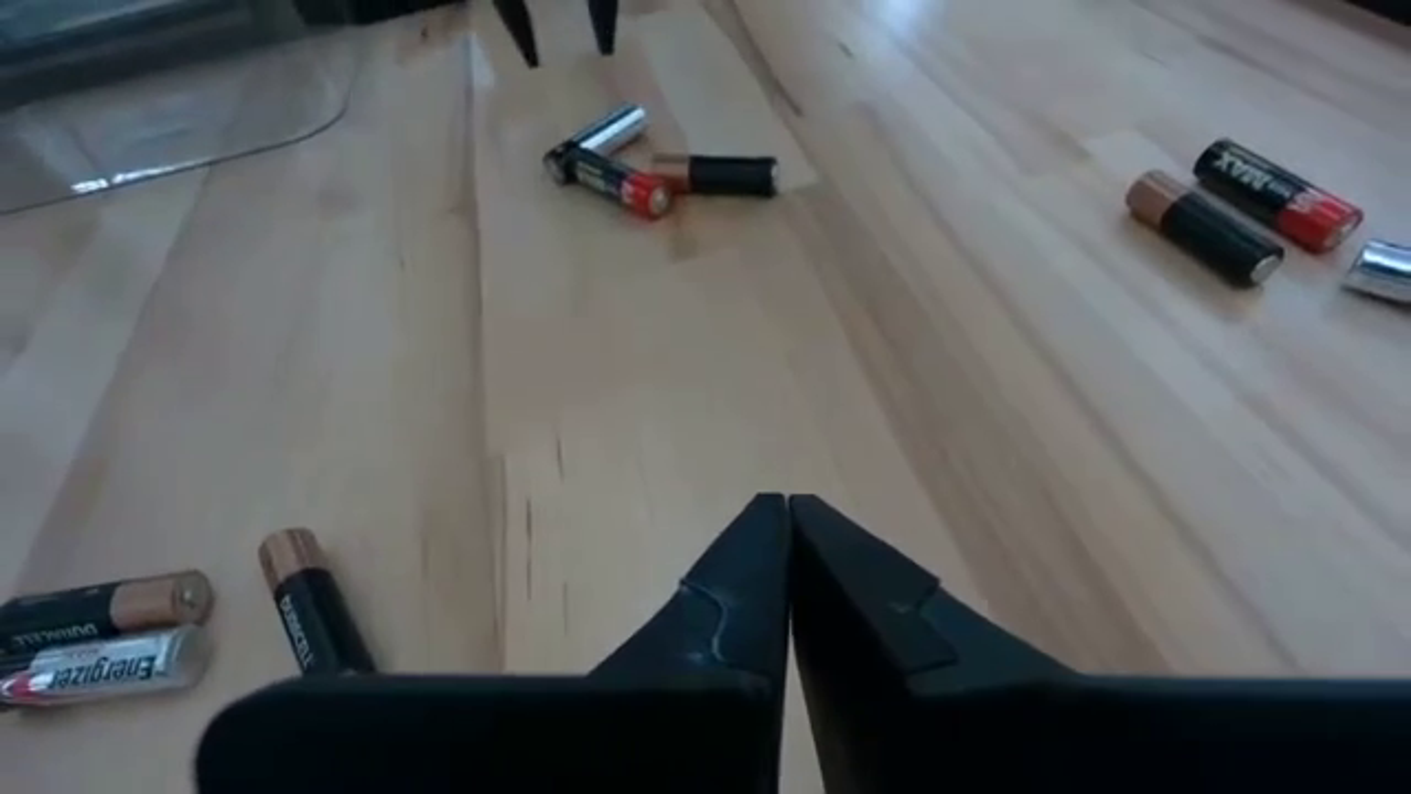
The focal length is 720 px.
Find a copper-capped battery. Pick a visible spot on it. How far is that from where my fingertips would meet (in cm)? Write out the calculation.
Where the fingertips would meet: at (780, 523), depth ≈ 10.9 cm
Copper-capped battery: at (1231, 250), depth ≈ 20.8 cm
Forward = object depth - fingertip depth = 20.8 - 10.9 = 9.9 cm
Right of the fingertips ≈ 14.1 cm
Down from the fingertips ≈ -6.2 cm
Total distance = √(forward² + right² + down²) = √(9.9² + 14.1² + (-6.2)²) = 18.3 cm
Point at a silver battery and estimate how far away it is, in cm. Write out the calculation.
Position in the image: (144, 662)
Opposite edges: (99, 642), (108, 697)
Size in the image = √((108 - 99)² + (697 - 642)²) = 56 px
True size ≈ 1.3 cm
Distance = focal length × true size / size in the image = 720 × 1.3 / 56 = 16.7 cm
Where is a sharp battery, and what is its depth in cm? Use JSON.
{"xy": [320, 629], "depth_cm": 16.5}
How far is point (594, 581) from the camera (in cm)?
17.7
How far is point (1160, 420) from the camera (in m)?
0.184
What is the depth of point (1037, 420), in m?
0.189
